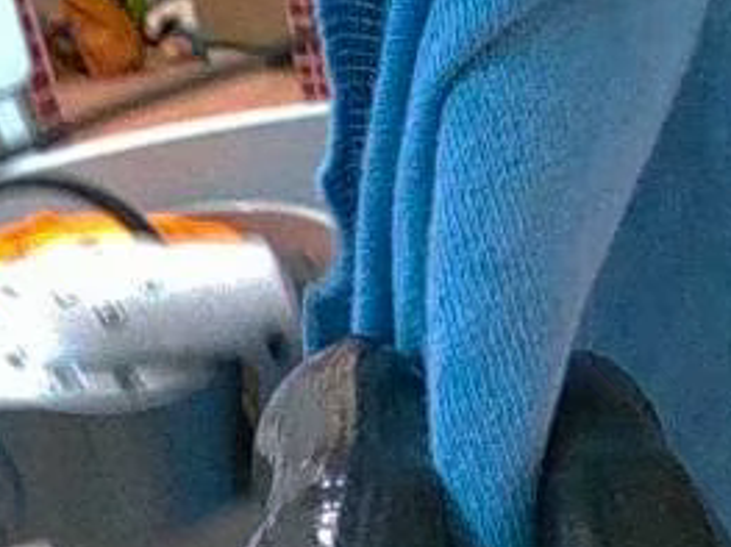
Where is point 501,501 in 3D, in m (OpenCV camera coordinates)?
(0.009, 0.015, 0.072)

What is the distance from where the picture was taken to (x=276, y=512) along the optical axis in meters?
0.068

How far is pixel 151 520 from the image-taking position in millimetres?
248

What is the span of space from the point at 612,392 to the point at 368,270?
0.83 inches

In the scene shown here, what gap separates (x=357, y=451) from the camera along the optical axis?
0.234 ft

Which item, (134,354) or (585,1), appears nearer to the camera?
(585,1)

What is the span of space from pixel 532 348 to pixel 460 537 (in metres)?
0.013

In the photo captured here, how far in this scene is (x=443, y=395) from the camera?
75mm

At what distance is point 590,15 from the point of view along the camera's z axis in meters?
0.084

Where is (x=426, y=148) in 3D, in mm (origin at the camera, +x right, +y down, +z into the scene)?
(4, -9, 82)

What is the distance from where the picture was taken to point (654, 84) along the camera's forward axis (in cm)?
8.9

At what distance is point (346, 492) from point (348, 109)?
3.9 centimetres

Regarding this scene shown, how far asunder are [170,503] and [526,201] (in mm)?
187

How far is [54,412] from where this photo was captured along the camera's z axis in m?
0.226

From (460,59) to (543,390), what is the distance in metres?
0.024

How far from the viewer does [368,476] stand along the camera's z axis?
6.9 cm

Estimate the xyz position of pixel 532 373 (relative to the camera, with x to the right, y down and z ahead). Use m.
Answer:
(0.011, 0.007, 0.075)

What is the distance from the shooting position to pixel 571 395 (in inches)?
3.11

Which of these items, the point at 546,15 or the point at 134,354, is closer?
the point at 546,15

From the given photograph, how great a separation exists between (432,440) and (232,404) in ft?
0.578
